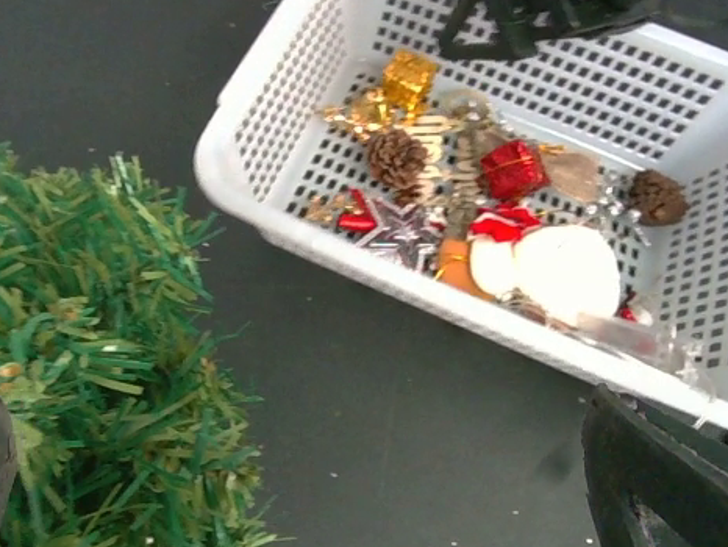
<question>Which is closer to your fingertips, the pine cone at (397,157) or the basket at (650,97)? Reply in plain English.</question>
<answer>Relative to the fingertips, the closer of the pine cone at (397,157) and the basket is the pine cone.</answer>
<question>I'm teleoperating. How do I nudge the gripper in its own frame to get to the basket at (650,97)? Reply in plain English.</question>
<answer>The TCP reaches the basket at (650,97) after a tool-frame translation of 0.249 m to the right, 0.044 m down and 0.364 m forward.</answer>
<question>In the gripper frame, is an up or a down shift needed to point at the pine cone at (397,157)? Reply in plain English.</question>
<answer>In the tool frame, the vertical direction toward the pine cone at (397,157) is down.</answer>
